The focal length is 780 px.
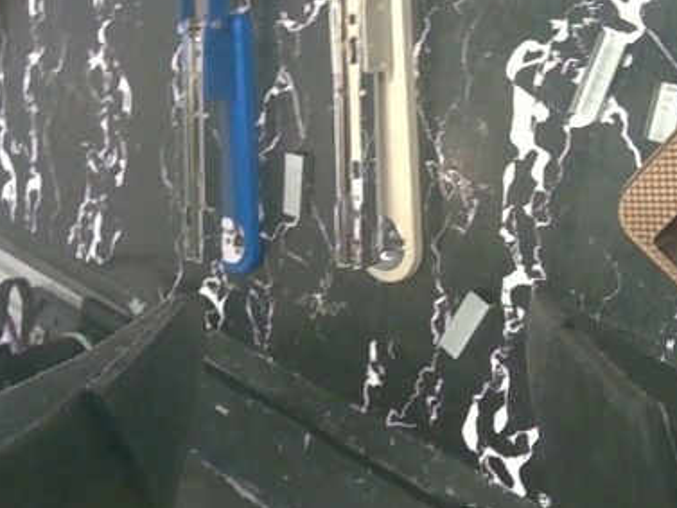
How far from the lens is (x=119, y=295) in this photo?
23.02 inches

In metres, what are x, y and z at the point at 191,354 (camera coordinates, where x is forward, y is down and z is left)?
(0.136, 0.017, 0.025)

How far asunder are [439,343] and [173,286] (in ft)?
0.704

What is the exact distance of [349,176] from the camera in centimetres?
37.8

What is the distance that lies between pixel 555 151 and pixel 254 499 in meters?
0.321

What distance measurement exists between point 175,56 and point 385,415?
0.829 feet

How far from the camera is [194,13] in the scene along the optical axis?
1.417 feet

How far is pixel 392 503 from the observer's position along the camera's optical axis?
44.8 centimetres

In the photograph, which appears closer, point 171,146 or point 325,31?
point 325,31

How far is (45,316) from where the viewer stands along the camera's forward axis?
0.663m

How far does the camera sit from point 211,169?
484 mm

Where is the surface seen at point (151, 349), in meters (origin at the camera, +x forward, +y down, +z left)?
(0.117, 0.014, 0.027)

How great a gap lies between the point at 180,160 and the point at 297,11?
0.457 feet

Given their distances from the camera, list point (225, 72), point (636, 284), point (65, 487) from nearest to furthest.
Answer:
point (65, 487), point (636, 284), point (225, 72)

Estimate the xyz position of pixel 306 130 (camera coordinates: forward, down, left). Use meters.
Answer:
(0.425, -0.068, 0.017)

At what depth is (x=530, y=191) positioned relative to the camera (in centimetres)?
34.5

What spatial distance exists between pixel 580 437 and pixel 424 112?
0.928 feet

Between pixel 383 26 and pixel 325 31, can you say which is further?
pixel 325 31

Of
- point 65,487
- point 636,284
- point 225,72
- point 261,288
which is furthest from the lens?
point 261,288

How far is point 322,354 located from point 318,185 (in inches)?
3.90

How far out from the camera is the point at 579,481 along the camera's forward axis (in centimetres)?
10.8

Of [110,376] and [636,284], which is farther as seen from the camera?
[636,284]

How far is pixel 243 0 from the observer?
0.435m
